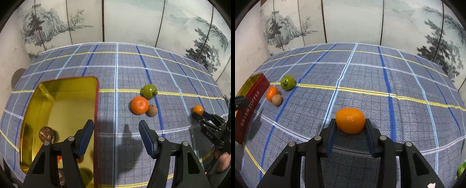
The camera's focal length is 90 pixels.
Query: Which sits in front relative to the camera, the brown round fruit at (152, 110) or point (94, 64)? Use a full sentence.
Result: Measured from the camera, the closer of the brown round fruit at (152, 110) and point (94, 64) is the brown round fruit at (152, 110).
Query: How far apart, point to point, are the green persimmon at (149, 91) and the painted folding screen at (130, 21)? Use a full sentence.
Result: The Euclidean distance from the green persimmon at (149, 91) to the painted folding screen at (130, 21) measures 27.7 inches.
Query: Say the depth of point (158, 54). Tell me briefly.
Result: Along the camera's viewing axis, point (158, 54) is 14.7 inches out.
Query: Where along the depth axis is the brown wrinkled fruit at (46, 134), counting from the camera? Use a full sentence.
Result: Measured from the camera, the brown wrinkled fruit at (46, 134) is 5.0 inches away.
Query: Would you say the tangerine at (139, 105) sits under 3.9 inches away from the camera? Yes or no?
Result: No.
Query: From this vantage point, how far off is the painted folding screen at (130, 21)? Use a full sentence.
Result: The painted folding screen at (130, 21) has a depth from the camera of 20.8 inches.
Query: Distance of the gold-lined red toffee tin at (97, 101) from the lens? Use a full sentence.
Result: The camera sees the gold-lined red toffee tin at (97, 101) at a depth of 6.0 inches.
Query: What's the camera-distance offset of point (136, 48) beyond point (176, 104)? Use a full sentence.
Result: In this image, point (136, 48) is behind point (176, 104) by roughly 7.3 inches.
